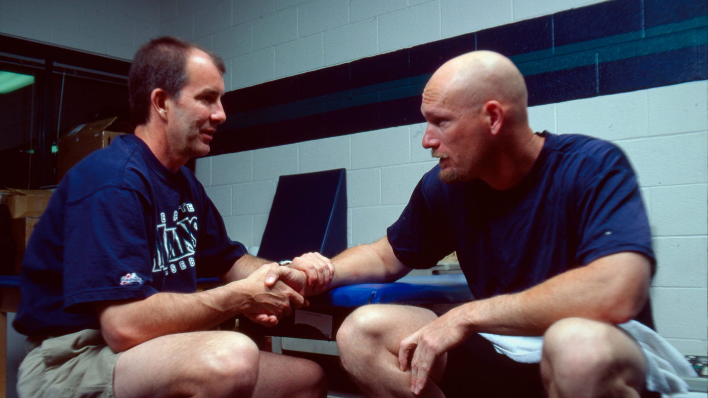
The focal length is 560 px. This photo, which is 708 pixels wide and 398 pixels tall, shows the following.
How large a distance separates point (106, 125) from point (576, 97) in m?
2.58

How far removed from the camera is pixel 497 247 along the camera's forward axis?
149cm

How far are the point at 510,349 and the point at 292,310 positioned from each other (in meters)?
0.63

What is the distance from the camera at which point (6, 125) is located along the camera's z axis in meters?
3.59

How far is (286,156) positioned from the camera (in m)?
3.31

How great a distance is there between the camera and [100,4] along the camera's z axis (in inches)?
151

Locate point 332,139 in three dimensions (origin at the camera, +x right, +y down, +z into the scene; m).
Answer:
(-0.12, -0.33, 3.09)

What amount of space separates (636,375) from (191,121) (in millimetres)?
1322

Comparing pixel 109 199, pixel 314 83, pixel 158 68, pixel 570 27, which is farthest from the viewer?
pixel 314 83

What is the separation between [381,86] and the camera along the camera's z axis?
2891 mm

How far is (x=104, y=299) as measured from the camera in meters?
1.25

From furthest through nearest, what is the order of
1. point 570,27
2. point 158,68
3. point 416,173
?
point 416,173 > point 570,27 > point 158,68

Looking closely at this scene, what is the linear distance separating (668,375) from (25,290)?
1.55 metres

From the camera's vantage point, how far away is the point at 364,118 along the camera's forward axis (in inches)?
116

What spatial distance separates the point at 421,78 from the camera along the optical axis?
2734 millimetres

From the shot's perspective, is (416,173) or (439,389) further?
(416,173)

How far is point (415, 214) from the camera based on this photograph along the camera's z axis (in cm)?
171

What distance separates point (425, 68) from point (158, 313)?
1862mm

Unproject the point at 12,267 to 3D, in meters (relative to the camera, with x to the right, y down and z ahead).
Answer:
(-1.71, 0.34, 2.80)

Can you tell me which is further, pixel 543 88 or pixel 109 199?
pixel 543 88

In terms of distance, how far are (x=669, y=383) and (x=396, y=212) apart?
1655mm

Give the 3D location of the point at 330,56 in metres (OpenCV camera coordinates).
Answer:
(-0.13, -0.80, 3.13)
